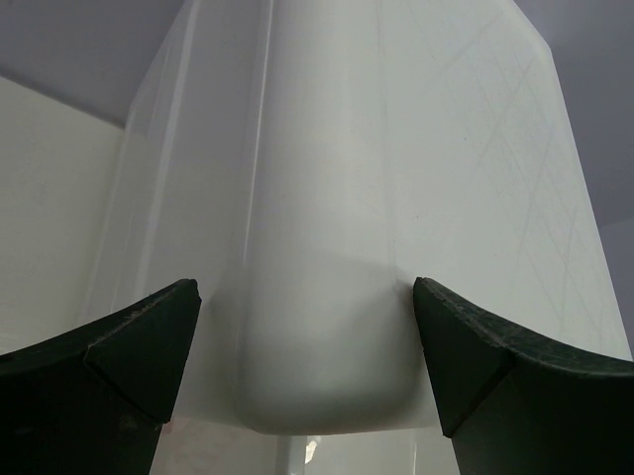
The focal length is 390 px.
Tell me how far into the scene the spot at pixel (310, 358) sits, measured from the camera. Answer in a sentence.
The range from the camera to the spot at pixel (310, 358) is 12.4 cm.
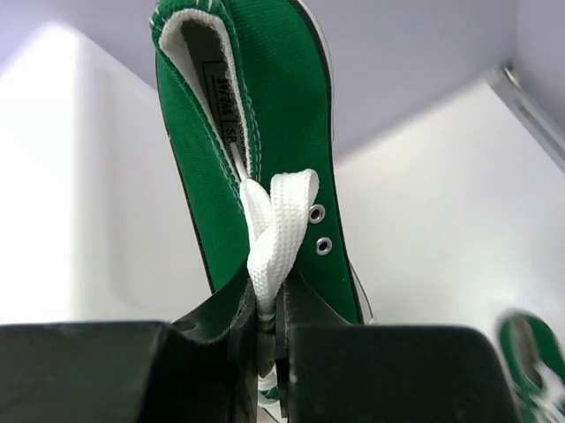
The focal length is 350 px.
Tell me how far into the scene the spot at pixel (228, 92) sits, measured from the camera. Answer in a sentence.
The range from the camera to the spot at pixel (228, 92) is 12.1 cm.
